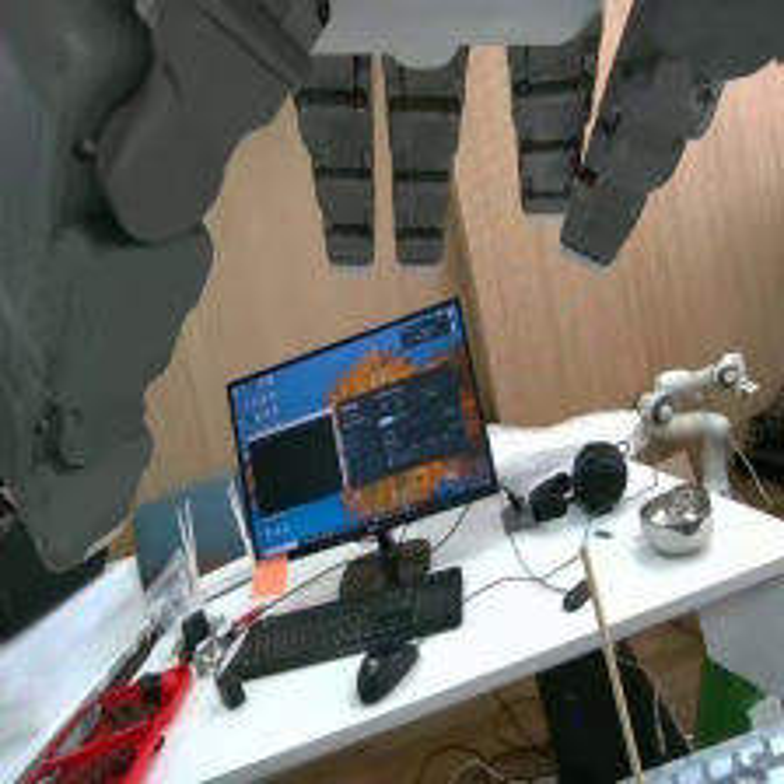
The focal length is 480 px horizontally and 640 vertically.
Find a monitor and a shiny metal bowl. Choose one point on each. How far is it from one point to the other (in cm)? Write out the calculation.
Monitor: pixel (376, 432), depth ≈ 103.3 cm
Shiny metal bowl: pixel (680, 519), depth ≈ 74.6 cm
Gap in the image plane ≈ 49.7 cm
Depth gap = 103.3 - 74.6 = 28.7 cm
Distance = √(gap in the image plane² + depth gap²) = √(49.7² + 28.7²) = 57.4 cm
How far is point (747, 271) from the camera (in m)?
2.694
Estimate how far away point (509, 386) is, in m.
2.563
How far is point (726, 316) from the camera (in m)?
2.695
